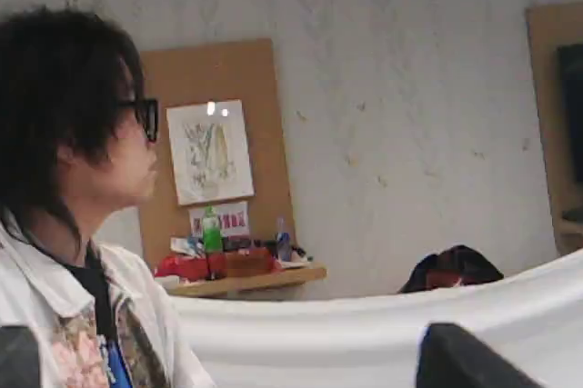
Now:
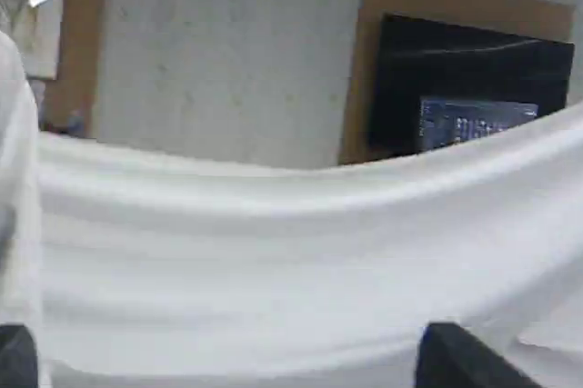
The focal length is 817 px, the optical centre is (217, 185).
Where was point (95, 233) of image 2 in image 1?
[337, 368]
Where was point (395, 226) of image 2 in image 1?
out of view
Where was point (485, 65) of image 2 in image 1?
out of view
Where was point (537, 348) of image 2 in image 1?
out of view
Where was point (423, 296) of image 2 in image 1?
out of view
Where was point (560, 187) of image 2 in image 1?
out of view
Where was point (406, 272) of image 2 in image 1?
out of view
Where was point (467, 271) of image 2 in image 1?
out of view
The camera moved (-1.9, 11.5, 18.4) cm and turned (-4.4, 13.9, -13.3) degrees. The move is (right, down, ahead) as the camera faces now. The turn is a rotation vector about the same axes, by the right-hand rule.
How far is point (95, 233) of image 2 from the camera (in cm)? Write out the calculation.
Same point in image 1: (337, 368)
Lens distortion: small
Without the rotation = (337, 368) rotated by (4.4, -13.9, 13.3) degrees = (102, 303)
Shift in y = 303 − 233 = 70 px
Pixels from centre = 303 − 185 = 118 px
Depth = (focal length × move down − pixels from centre × move ahead) / shift = (817 × 11.5 − 118 × 18.4) / 70 = (9395.5 − 2171.2) / 70 = 7224.3 / 70 = 103.2 cm
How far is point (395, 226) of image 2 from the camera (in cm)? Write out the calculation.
Same point in image 1: out of view, so can't triangulate
Estimated depth ≈ 117.6 cm
